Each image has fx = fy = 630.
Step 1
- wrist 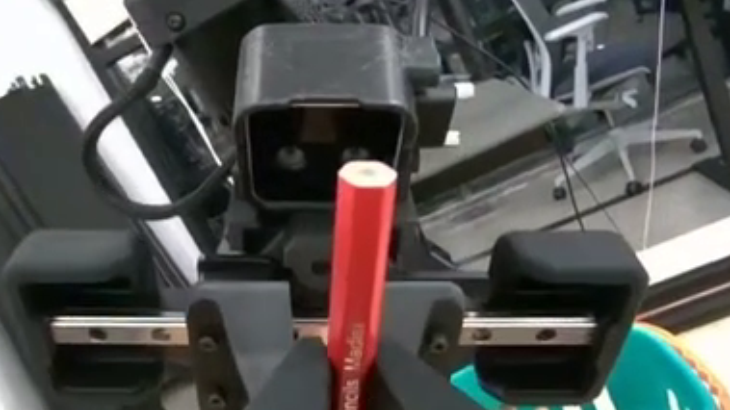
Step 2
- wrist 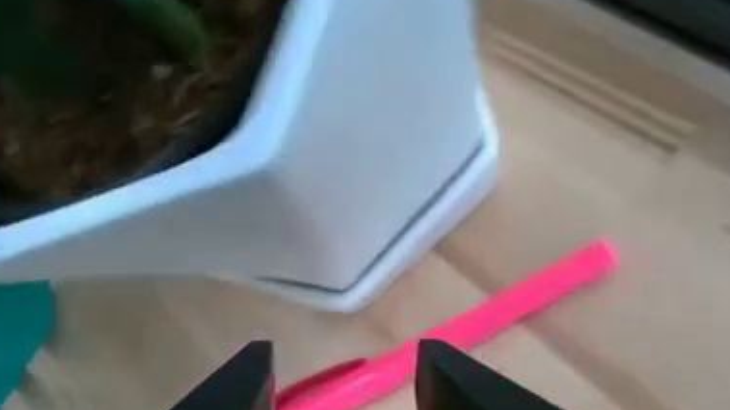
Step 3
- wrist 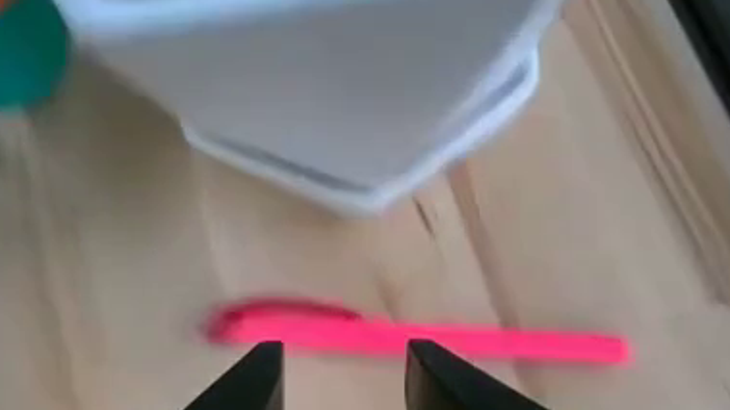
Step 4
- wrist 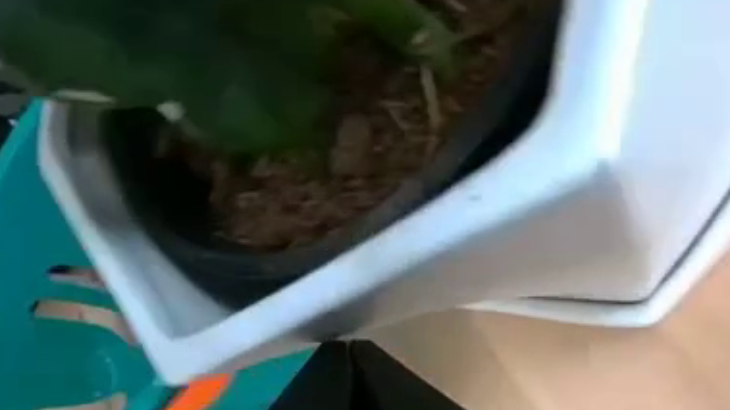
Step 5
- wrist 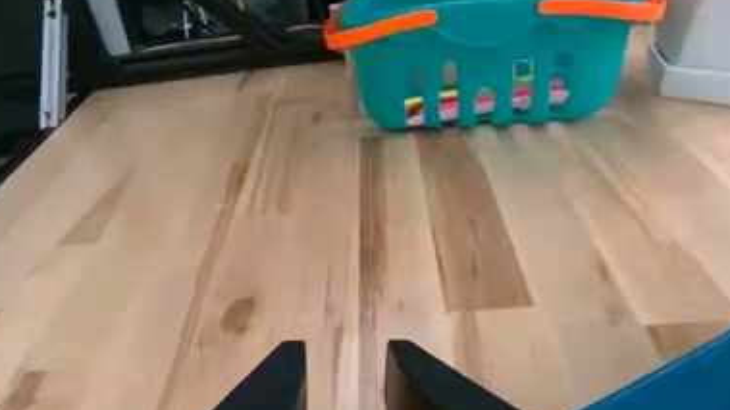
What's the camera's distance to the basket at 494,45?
approximately 1.6 ft
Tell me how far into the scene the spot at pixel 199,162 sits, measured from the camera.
approximately 1.7 ft
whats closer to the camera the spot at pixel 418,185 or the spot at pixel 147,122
the spot at pixel 418,185
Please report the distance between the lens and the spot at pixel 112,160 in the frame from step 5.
approximately 1.8 ft
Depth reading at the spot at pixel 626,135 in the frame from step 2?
approximately 0.7 ft
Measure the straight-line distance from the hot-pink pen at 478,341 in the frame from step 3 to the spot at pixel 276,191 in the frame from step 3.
approximately 0.3 ft
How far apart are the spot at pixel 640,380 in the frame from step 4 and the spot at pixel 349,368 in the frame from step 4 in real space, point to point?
approximately 0.4 ft
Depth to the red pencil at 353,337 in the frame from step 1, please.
approximately 0.3 ft
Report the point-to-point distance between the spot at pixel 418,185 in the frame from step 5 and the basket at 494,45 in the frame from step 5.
approximately 0.4 ft
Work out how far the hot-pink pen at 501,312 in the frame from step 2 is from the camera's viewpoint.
approximately 0.7 ft
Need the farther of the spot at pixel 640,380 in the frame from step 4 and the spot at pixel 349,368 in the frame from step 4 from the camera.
the spot at pixel 640,380 in the frame from step 4
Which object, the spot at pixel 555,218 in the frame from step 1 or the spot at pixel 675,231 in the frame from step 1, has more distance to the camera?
the spot at pixel 555,218 in the frame from step 1
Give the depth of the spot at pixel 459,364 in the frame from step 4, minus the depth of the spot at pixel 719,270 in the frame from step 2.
0.1 ft
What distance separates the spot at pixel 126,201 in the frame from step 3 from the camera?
approximately 0.8 ft
